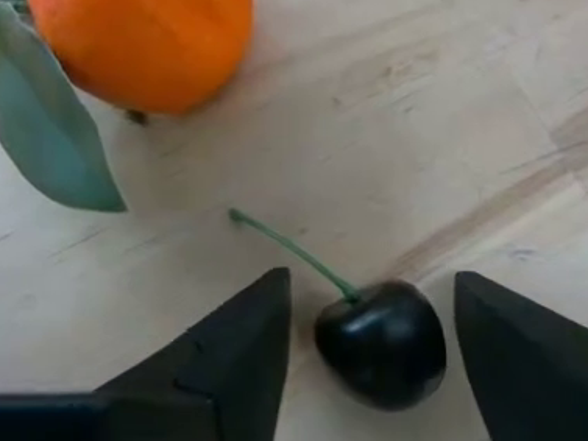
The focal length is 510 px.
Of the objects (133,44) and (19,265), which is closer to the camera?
(133,44)

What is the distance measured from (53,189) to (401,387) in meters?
0.076

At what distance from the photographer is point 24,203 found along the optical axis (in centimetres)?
12.1

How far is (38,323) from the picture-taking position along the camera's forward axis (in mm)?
119

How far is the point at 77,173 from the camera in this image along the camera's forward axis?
0.094m

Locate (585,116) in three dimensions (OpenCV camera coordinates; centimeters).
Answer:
(6.5, -2.3, 10.8)

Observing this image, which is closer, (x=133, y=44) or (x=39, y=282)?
(x=133, y=44)

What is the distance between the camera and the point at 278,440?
0.111m

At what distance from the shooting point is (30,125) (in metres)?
0.097

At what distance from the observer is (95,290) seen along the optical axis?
0.387 ft

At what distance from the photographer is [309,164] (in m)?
0.114

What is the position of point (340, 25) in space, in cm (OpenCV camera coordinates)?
(1.1, -4.5, 11.5)

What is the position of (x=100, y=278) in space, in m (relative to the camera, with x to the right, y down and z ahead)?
(-0.044, 0.013, 0.118)

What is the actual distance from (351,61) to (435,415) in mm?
81

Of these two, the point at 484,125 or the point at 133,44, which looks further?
the point at 484,125

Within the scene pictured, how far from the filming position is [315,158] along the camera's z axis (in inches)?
4.49

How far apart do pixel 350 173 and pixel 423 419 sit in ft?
0.183

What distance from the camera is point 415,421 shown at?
108 mm

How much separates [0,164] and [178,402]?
9.6 cm

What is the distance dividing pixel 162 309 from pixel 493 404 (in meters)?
0.071
